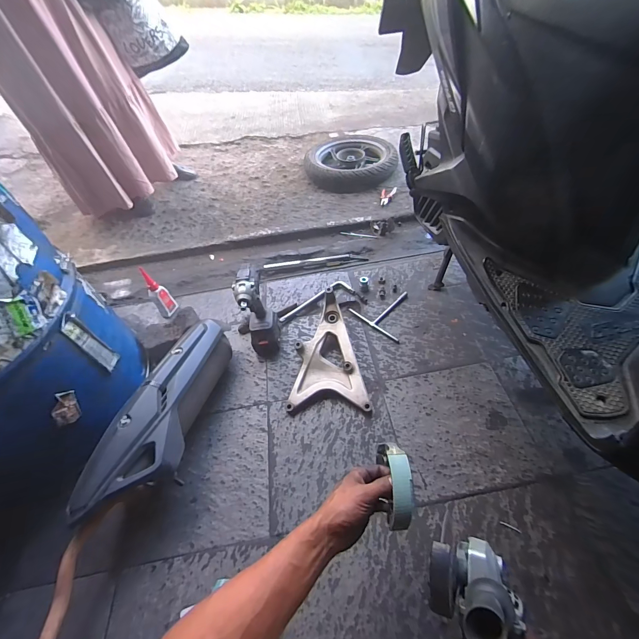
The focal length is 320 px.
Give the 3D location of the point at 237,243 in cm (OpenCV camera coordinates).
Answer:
(-33.9, -32.4, 138.7)

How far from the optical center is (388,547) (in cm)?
59.1

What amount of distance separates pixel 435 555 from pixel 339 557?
326mm

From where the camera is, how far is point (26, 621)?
2.094 feet

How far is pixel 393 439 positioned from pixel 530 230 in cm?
52.4

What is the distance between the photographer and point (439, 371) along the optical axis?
32.55 inches

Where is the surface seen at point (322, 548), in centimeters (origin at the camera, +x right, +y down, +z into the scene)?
(0.6, 29.4, 40.0)

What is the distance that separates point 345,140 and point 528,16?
1.442m

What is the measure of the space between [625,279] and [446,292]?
0.464 m

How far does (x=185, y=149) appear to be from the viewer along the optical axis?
2.017 m

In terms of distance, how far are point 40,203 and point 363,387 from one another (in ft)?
6.410

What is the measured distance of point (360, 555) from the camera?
59.1 centimetres

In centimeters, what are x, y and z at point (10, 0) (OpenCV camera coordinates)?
(-89.9, -93.3, 101.6)

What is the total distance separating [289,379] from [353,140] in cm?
148.0

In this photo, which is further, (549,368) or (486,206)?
(486,206)

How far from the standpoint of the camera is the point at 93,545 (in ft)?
2.179

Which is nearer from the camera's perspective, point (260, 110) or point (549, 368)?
point (549, 368)

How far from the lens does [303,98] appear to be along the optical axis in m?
2.450

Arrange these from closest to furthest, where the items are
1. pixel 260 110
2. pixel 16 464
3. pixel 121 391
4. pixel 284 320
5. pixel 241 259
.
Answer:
pixel 16 464
pixel 121 391
pixel 284 320
pixel 241 259
pixel 260 110

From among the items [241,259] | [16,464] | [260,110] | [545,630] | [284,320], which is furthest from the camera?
[260,110]

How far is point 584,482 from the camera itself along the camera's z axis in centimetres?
61.5

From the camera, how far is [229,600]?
35.7 cm

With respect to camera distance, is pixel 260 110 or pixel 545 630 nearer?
pixel 545 630
